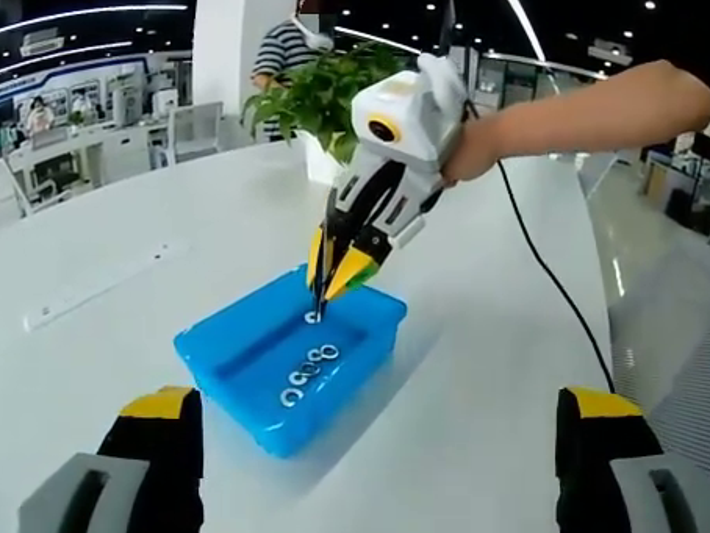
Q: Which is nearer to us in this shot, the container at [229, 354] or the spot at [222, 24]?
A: The container at [229, 354].
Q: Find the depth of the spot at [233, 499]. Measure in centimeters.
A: About 17 centimeters.
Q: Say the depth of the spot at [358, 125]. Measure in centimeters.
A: About 24 centimeters.
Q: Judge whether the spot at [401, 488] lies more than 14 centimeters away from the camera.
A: Yes.
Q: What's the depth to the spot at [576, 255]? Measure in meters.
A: About 0.50 meters.
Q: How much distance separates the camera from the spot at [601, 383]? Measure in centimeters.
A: About 25 centimeters.
